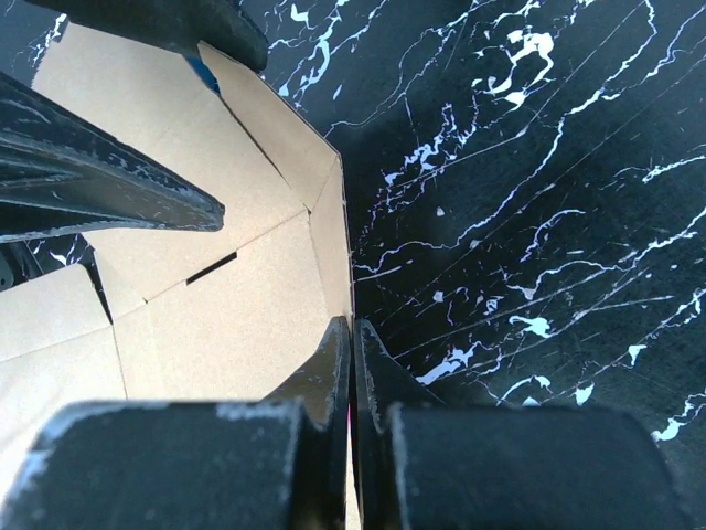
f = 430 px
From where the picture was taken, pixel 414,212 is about 25.6 centimetres away.
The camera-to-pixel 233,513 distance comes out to 2.9 centimetres.
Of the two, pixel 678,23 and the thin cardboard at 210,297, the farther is the thin cardboard at 210,297.
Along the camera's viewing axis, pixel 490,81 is 24.0 centimetres out.
